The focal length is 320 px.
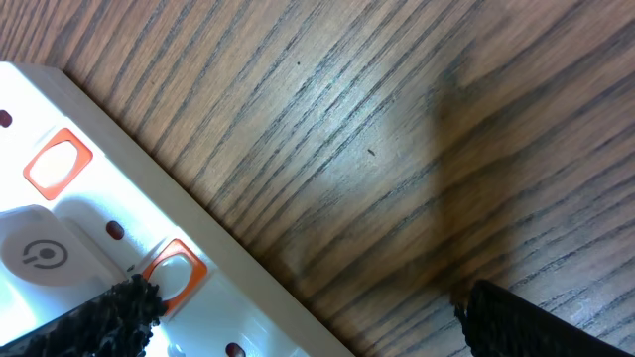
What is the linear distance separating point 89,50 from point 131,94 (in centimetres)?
2.5

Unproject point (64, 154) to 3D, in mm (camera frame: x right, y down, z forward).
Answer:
(-83, -8, 106)

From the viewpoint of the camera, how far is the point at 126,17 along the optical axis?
0.380 feet

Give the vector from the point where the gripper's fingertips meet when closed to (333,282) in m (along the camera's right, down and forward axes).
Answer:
(0.007, 0.002, 0.017)

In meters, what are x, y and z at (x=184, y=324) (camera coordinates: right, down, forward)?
(-0.041, 0.047, 0.101)

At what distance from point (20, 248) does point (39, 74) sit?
69 mm

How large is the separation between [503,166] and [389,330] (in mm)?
65

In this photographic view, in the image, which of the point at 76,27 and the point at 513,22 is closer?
the point at 513,22

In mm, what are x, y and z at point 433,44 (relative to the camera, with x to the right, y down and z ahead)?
(34, -38, 91)

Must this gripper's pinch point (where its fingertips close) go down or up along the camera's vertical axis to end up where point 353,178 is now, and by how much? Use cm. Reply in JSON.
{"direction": "up", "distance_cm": 3.4}

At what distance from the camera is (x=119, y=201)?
10.3cm

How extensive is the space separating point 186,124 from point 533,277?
124 millimetres

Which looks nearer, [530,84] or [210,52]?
[530,84]

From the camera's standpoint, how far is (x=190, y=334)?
3.97 inches

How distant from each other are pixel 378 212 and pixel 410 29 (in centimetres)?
5.6

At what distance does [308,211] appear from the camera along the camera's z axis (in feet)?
0.361

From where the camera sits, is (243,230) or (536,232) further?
(243,230)

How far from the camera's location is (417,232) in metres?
0.102

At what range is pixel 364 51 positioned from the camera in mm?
96

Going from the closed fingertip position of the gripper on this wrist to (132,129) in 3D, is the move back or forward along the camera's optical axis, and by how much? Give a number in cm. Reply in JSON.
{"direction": "forward", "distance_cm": 2.8}

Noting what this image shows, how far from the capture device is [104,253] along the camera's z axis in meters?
0.102

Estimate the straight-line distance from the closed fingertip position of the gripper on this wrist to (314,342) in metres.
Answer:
0.022

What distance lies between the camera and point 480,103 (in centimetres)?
9.1

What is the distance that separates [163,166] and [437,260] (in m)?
0.103

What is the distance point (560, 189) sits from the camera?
89 mm
